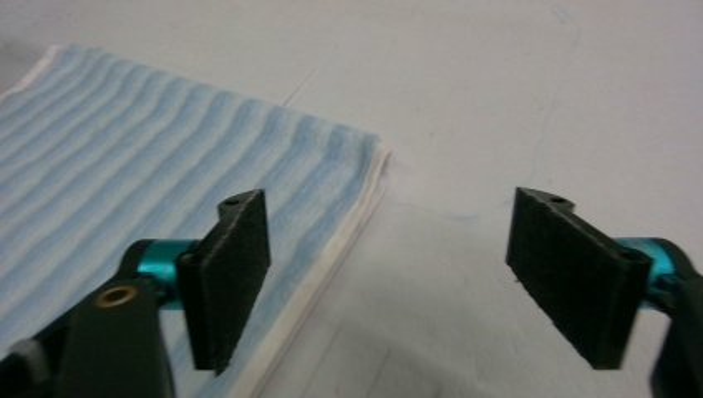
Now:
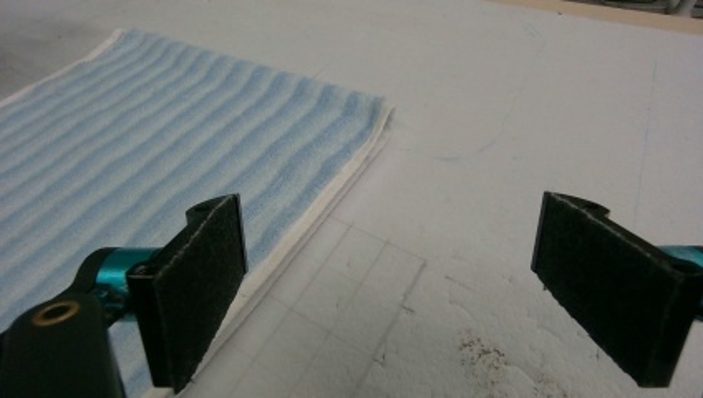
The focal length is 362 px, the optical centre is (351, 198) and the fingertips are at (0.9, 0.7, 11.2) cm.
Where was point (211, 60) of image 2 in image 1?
[163, 85]
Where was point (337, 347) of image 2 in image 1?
out of view
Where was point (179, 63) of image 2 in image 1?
[125, 91]
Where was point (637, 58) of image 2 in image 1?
out of view
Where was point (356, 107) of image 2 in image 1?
[341, 148]
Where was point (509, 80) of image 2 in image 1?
[538, 92]
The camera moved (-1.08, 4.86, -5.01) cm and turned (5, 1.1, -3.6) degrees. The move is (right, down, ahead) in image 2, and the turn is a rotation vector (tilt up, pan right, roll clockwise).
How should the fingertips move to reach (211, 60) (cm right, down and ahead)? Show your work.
Match in image 1: (163, 85)
Lens distortion: small
Corrected for the turn = (163, 85) rotated by (-5, -1.1, 3.6) degrees = (165, 106)
Shift in x = 165 − 211 = -46 px
Pixels from centre = 165 − 351 = -186 px
Depth = (focal length × move right − pixels from centre × move ahead) ÷ shift = (362 × (-1.08) − (-186) × (-5.01)) ÷ (-46) = (-390.96 − 931.86) ÷ (-46) = -1322.82 ÷ (-46) = 28.8 cm
Right of the camera = (x − centre x) × depth ÷ focal length = (211 − 351) × 28.8 ÷ 362 = -11.1 cm
Down from the camera = (y − centre y) × depth ÷ focal length = (60 − 198) × 28.8 ÷ 362 = -11.0 cm
From the fingertips = (right, down, depth) − fingertips = (-11.1, -11.0, 28.8) − (0.9, 0.7, 11.2) = (-12.0, -11.7, 17.6) cm
Between the fingers? no
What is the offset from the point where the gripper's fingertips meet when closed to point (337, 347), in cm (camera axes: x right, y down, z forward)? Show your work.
Match in image 1: out of view, so can't triangulate
Estimated depth ≈ 13.9 cm
Right of the camera = (x − centre x) × depth ÷ focal length = (337 − 351) × 13.9 ÷ 362 = -0.5 cm
Down from the camera = (y − centre y) × depth ÷ focal length = (347 − 198) × 13.9 ÷ 362 = 5.7 cm
From the fingertips = (right, down, depth) − fingertips = (-0.5, 5.7, 13.9) − (0.9, 0.7, 11.2) = (-1.4, 5.0, 2.7) cm
Between the fingers? no
